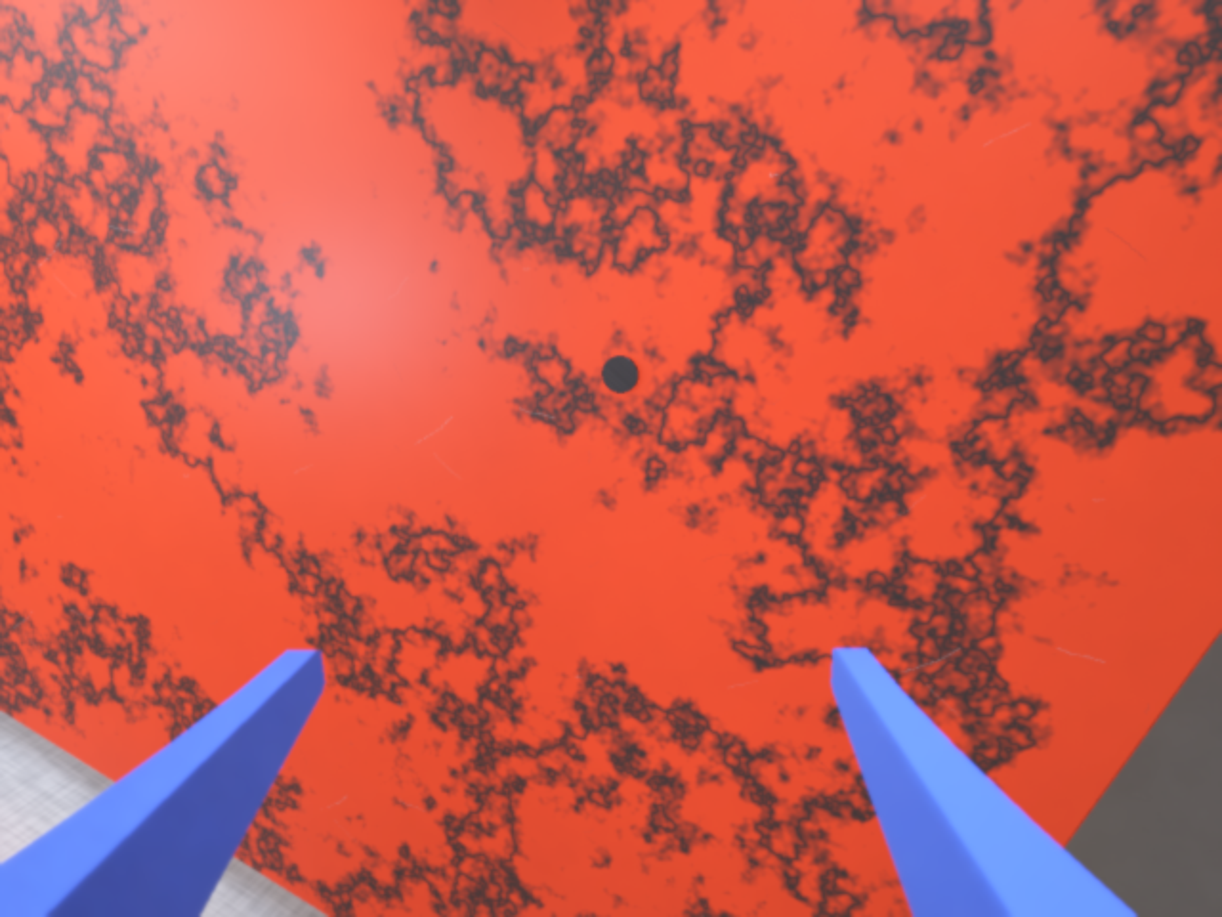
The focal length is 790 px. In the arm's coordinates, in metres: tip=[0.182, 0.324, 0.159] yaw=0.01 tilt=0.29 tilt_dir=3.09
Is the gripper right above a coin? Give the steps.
Coin: pixel (619, 373)
Going straight down, the gripper lands at: (771, 397)
Gap right in the picture ≈ -0.072 m
Gap up in the picture ≈ 0.010 m
Picture right, in the arm's axes = (cos(yaw), sin(yaw)) = (cos(0.01), sin(0.01)) = (1.000, 0.010)
Picture up, in the arm's axes = (-sin(yaw), cos(yaw)) = (-0.010, 1.000)
Move = gap right · picture right + gap up · picture up = -0.072 · (1.000, 0.010) + 0.010 · (-0.010, 1.000) = (-0.072, 0.009) m
Target = tip + move = (0.182, 0.324) + (-0.072, 0.009) = (0.110, 0.333) m
Length of the move = √((-0.072)² + 0.009²) = 0.073 m
Lined up (within 0.02 m)? 0.073 ≥ 0.02, so no
